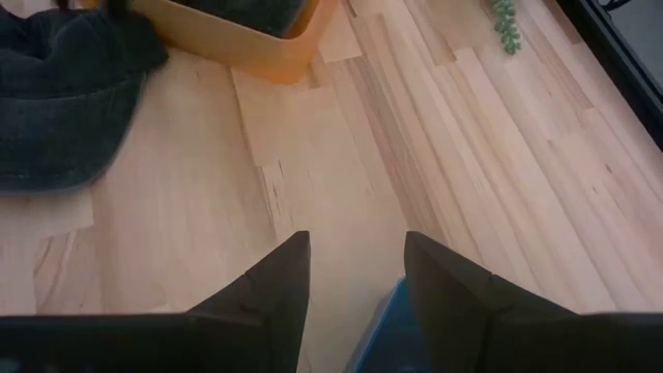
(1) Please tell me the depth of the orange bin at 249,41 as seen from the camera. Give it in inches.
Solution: 11.6 inches.
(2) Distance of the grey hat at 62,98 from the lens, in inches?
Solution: 10.7 inches.
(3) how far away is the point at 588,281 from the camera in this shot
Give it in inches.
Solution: 11.3 inches.
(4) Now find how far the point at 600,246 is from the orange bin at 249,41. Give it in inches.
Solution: 14.2 inches.
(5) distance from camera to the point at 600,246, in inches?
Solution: 11.7 inches.
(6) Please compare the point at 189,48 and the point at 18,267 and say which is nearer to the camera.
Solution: The point at 18,267.
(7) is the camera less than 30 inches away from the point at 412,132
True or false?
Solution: True.
